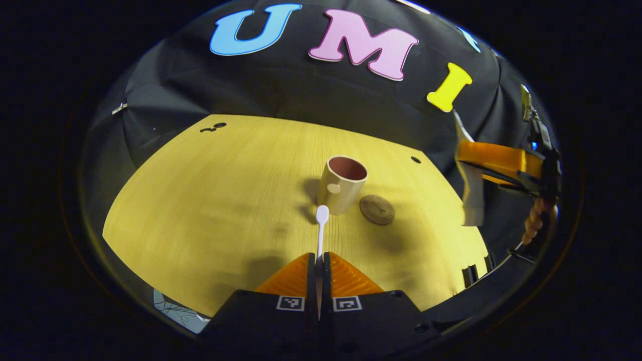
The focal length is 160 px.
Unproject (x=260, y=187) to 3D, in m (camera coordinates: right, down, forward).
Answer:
(-0.129, 0.007, 0.327)

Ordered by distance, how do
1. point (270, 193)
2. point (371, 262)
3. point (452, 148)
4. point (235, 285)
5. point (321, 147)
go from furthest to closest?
1. point (452, 148)
2. point (321, 147)
3. point (270, 193)
4. point (371, 262)
5. point (235, 285)

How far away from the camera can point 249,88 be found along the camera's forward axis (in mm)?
472

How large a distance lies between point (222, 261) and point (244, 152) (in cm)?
32.8

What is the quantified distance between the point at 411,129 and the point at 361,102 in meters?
0.284

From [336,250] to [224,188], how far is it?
264 millimetres

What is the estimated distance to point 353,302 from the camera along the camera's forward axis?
0.204ft

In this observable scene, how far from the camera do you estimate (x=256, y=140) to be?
1.530 feet

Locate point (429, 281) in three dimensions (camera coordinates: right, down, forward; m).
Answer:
(0.233, 0.235, 0.220)

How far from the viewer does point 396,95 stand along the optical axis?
48.2cm

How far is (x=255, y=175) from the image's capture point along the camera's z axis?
13.73 inches

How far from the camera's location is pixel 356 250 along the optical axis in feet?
0.859

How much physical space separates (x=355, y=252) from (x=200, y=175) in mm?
386

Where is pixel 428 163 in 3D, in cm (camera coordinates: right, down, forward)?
(53.9, -12.1, 66.8)

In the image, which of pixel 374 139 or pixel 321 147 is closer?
pixel 321 147

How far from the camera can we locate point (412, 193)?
434 mm

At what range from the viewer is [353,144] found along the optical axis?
0.594 metres

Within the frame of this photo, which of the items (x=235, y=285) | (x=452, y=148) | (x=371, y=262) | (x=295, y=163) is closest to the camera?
(x=235, y=285)

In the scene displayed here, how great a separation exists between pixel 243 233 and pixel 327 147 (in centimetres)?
39.9

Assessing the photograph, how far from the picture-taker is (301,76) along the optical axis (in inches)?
17.59

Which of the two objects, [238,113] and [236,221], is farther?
[238,113]

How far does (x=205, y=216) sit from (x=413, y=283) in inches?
16.61
